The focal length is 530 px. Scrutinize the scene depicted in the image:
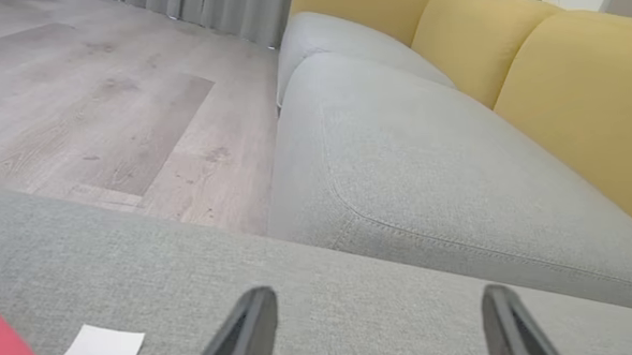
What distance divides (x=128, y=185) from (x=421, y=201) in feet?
2.684

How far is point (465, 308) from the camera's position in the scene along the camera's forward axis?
1.073 ft

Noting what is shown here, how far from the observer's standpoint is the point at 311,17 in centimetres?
242.5

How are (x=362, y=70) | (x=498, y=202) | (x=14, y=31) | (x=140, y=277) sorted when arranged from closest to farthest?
(x=140, y=277) < (x=498, y=202) < (x=362, y=70) < (x=14, y=31)

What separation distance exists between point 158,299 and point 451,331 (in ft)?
0.534

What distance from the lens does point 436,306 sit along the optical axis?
319 millimetres

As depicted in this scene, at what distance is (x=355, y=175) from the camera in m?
0.633

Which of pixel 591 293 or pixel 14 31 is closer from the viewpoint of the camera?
pixel 591 293

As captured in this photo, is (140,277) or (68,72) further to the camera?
(68,72)

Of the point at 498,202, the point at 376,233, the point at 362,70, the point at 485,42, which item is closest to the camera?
the point at 376,233

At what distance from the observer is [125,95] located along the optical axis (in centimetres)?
178.5

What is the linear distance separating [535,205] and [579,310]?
295 millimetres

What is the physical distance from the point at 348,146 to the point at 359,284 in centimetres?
41.3

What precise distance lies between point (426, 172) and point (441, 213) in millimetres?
92

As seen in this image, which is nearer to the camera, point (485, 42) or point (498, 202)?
point (498, 202)

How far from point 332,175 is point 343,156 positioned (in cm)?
4.9

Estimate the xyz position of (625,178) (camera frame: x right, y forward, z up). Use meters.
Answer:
(0.575, 0.928, 0.002)

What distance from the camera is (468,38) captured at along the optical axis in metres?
1.928

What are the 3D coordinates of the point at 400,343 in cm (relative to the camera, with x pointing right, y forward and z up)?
(4.5, 26.7, -8.8)

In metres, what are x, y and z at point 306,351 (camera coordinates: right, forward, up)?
(-0.005, 0.244, -0.083)

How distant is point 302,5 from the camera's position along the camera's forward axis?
276.1 centimetres

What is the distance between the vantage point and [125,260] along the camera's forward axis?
0.948 ft

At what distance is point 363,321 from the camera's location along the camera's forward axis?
281 millimetres
